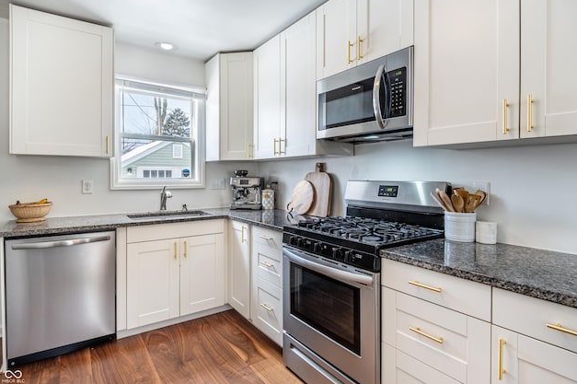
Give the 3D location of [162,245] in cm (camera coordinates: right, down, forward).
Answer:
(-100, 42, 257)

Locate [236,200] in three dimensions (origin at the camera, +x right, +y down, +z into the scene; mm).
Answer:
(-535, 84, 3309)

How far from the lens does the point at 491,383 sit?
111 cm

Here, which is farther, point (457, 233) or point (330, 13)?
point (330, 13)

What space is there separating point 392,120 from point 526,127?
63 centimetres

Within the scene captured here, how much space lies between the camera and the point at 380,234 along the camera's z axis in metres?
1.72

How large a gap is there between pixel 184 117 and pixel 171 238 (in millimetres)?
1360

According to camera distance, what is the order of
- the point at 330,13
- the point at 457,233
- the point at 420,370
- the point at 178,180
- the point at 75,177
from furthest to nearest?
the point at 178,180 > the point at 75,177 > the point at 330,13 > the point at 457,233 > the point at 420,370

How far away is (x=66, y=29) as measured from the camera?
7.90 ft

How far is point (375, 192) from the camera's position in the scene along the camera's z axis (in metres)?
2.22

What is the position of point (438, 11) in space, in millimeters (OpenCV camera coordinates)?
(716, -861, 1541)

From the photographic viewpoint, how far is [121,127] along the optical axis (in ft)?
9.79

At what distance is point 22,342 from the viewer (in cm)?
210

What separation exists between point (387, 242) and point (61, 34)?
2702mm

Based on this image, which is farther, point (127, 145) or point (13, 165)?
point (127, 145)

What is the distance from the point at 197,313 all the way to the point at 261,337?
2.20ft

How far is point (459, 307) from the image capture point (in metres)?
1.20

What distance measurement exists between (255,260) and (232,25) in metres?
1.86

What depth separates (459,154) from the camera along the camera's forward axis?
1.81 meters

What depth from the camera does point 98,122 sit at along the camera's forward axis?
253 centimetres

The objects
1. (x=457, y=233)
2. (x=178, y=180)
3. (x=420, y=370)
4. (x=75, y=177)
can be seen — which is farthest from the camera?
(x=178, y=180)

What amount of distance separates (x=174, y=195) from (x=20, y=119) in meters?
1.31
